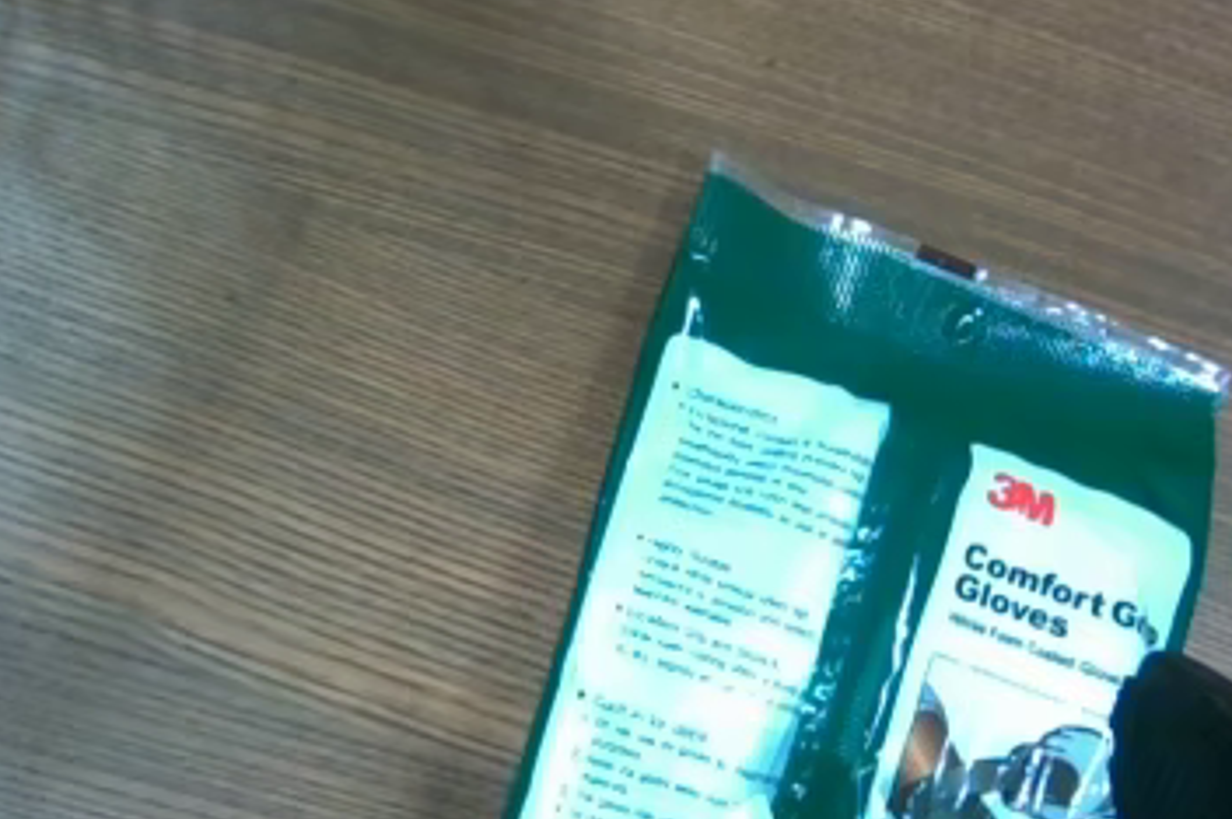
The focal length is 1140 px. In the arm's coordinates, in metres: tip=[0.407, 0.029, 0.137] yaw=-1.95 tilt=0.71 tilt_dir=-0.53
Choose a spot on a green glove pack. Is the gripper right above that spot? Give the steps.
Green glove pack: pixel (897, 551)
Going straight down, the gripper lands at: (429, 653)
Offset right in the picture ≈ 0.098 m
Offset up in the picture ≈ 0.023 m
Picture right, in the arm's axes = (cos(yaw), sin(yaw)) = (cos(-1.95), sin(-1.95)) = (-0.370, -0.929)
Picture up, in the arm's axes = (-sin(yaw), cos(yaw)) = (0.929, -0.370)
Move = offset right × picture right + offset up × picture up = 0.098 × (-0.370, -0.929) + 0.023 × (0.929, -0.370) = (-0.015, -0.100) m
Goal = tip + move = (0.407, 0.029) + (-0.015, -0.100) = (0.392, -0.071) m
Length of the move = √((-0.015)² + (-0.100)²) = 0.101 m
Lined up (within 0.02 m)? 0.101 ≥ 0.02, so no
